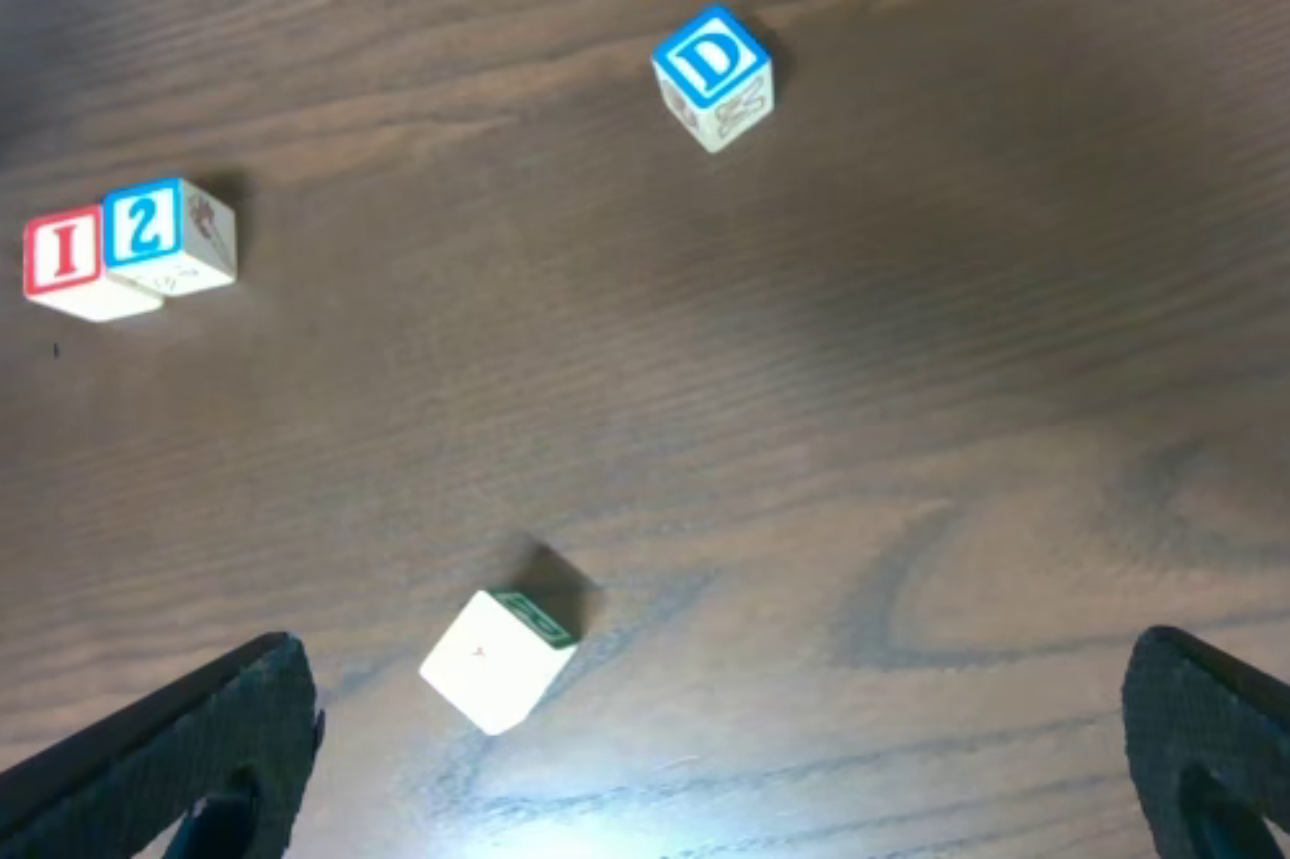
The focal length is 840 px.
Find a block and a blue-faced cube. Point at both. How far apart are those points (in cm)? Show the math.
Block: pixel (710, 63), depth ≈ 27.6 cm
Blue-faced cube: pixel (174, 241), depth ≈ 28.4 cm
Difference in the image plane ≈ 19.2 cm
Depth difference = 28.4 - 27.6 = 0.8 cm
Straight-line distance = sqrt(difference in the image plane^2 + depth difference^2) = sqrt(19.2^2 + 0.8^2) = 19.2 cm
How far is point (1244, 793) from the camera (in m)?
0.071
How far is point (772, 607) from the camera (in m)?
0.267
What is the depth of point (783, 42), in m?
0.307
